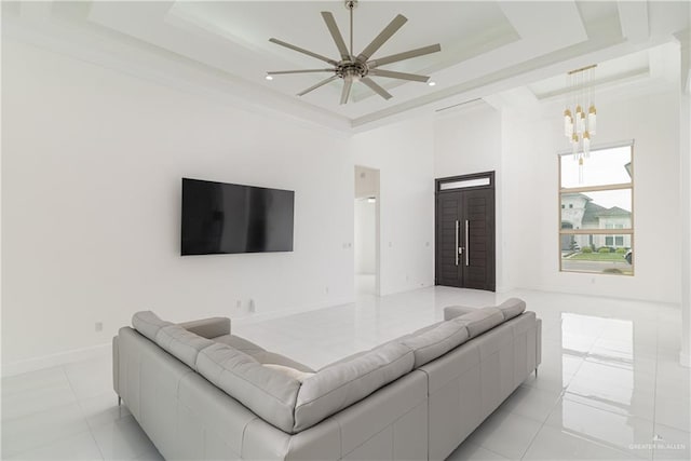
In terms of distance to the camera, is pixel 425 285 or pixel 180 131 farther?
pixel 425 285

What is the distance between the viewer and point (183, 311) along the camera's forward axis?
428 centimetres

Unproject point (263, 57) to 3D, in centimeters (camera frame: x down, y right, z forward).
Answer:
(-193, -91, 385)

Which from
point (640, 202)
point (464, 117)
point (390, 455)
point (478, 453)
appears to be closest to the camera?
point (390, 455)

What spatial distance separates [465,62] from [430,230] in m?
5.06

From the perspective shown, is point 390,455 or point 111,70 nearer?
point 390,455

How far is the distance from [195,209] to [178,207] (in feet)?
0.69

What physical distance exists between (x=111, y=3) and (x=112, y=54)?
75cm

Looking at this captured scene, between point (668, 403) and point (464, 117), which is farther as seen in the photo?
point (464, 117)

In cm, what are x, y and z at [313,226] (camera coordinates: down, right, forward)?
(-7, -54, 582)

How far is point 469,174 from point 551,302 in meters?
3.25

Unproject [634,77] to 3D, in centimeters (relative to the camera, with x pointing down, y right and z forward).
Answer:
(-273, 514, 614)

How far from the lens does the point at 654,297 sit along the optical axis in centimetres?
634

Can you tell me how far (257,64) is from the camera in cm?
397

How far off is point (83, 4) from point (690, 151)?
590 centimetres

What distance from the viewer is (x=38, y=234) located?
3.29m

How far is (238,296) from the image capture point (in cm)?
484

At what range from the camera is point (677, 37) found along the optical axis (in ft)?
10.6

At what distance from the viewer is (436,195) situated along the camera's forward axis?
8.61 m

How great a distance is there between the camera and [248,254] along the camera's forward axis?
16.3ft

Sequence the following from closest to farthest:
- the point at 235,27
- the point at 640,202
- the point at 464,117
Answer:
the point at 235,27 → the point at 640,202 → the point at 464,117

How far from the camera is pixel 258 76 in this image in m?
4.25

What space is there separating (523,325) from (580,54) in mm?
2935
